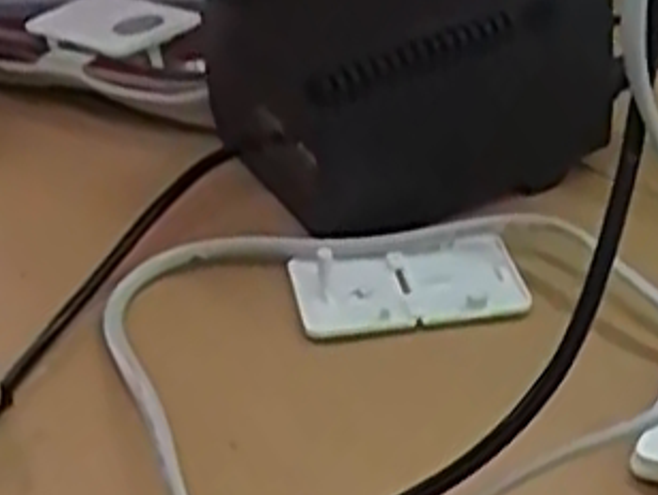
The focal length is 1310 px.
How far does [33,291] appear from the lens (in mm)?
531

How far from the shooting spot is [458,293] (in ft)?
1.66

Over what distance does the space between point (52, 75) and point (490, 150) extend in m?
0.23

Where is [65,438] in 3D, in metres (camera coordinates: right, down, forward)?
(-0.089, 0.065, 0.451)

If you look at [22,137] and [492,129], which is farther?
[22,137]

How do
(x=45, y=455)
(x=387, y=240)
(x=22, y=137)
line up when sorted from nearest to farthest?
(x=45, y=455)
(x=387, y=240)
(x=22, y=137)

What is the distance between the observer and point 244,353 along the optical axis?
482 millimetres

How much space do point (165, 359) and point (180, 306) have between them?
29 mm

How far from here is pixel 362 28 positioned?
52.0 cm

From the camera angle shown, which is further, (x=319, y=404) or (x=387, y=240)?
(x=387, y=240)

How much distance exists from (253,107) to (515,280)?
138mm

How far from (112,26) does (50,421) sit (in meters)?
0.26

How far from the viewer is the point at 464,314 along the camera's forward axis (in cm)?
48.8

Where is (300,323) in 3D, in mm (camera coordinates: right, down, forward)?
(-11, 29, 494)

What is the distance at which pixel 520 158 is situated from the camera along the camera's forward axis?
1.830 feet

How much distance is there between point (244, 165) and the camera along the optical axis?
0.57 metres

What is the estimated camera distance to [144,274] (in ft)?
1.69

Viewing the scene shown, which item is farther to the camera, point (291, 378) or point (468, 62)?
point (468, 62)

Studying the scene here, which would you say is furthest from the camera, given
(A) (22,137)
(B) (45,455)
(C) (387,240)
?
(A) (22,137)

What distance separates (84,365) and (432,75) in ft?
0.58

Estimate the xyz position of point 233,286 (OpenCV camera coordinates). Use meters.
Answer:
(-0.037, 0.015, 0.512)

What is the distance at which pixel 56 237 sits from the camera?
0.57m

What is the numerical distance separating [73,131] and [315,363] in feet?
0.73
